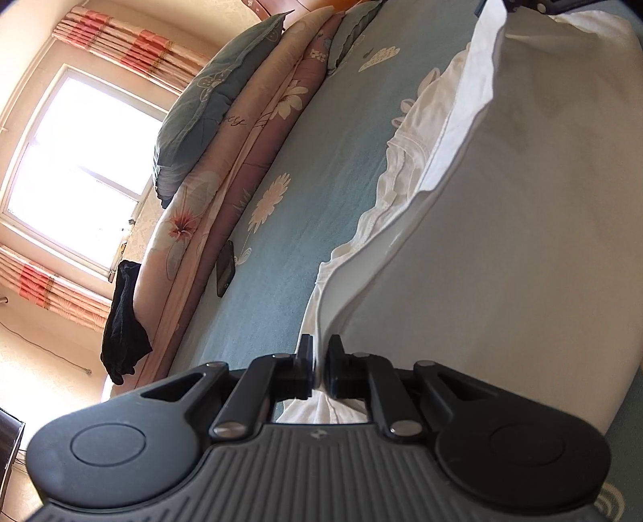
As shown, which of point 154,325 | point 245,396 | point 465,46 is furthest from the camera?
point 154,325

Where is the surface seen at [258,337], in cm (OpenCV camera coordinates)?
(-8.2, 9.2, 40.1)

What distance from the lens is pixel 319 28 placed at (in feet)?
2.497

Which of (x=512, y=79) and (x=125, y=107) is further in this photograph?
(x=125, y=107)

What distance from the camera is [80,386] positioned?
1.569m

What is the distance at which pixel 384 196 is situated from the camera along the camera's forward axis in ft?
0.995

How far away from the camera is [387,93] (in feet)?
1.324

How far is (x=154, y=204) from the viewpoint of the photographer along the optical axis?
6.717ft

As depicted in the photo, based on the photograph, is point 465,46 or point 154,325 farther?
point 154,325

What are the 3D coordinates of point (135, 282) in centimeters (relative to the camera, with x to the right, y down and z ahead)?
(-56.5, 3.6, 80.5)

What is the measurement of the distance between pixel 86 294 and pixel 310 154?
2.237 metres

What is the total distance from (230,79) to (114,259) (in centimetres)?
200.9

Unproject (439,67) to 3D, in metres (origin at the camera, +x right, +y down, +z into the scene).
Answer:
(0.166, -0.279, 0.315)

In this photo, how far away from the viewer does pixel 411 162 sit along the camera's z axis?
0.289m

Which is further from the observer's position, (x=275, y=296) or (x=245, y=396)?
(x=275, y=296)

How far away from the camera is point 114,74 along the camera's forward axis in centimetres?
156.7

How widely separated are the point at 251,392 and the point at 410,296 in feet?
0.538

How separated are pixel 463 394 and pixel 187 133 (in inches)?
30.72

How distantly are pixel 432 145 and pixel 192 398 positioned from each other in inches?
11.76

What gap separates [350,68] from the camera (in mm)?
632

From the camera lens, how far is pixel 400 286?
226 mm

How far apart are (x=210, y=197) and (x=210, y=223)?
0.071m

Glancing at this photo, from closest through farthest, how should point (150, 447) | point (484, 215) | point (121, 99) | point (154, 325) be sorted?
point (150, 447) → point (484, 215) → point (154, 325) → point (121, 99)
